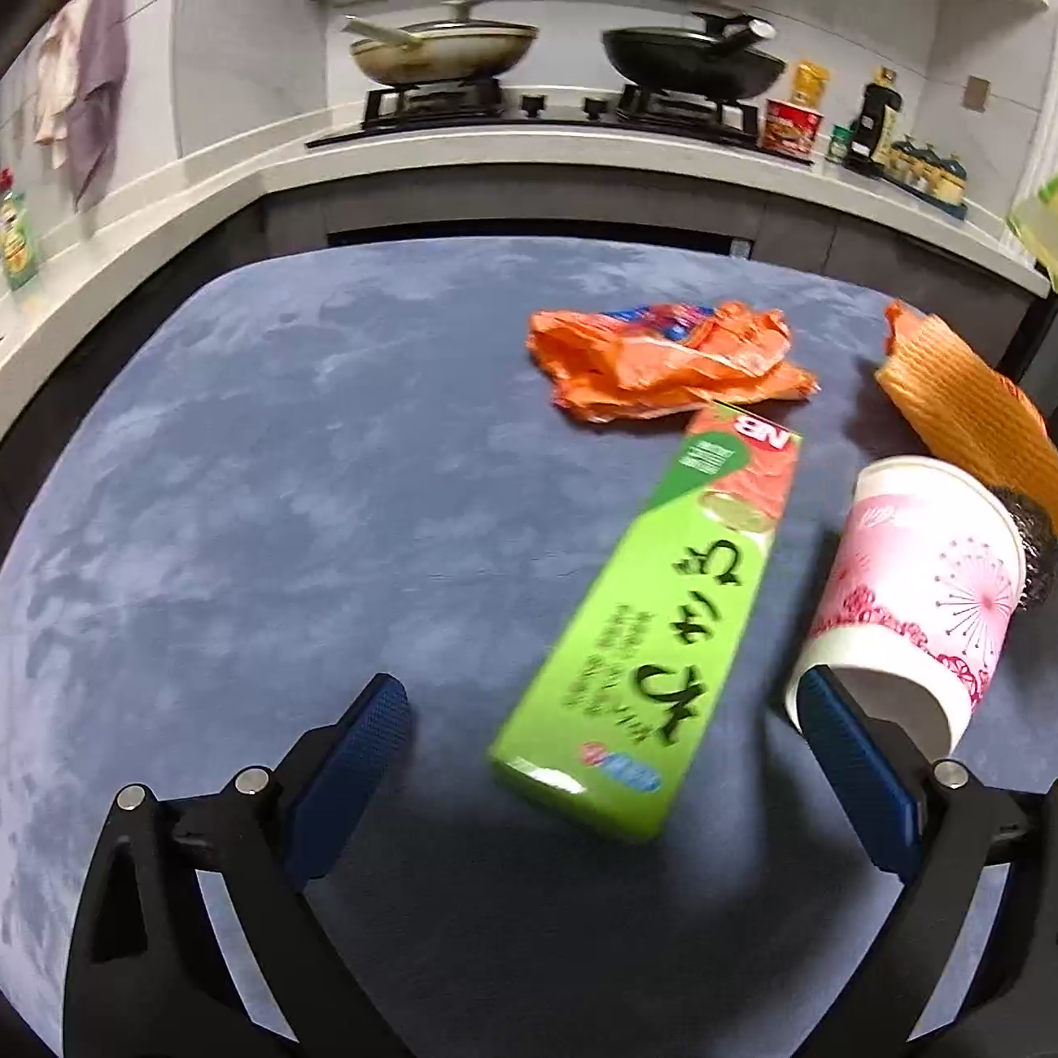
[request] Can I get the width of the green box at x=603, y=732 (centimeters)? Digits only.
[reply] 3.9
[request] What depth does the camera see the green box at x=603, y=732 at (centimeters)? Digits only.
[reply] 10.1
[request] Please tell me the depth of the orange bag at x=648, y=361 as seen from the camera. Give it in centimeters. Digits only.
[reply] 18.9
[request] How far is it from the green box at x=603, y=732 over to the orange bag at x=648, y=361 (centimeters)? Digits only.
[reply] 14.2
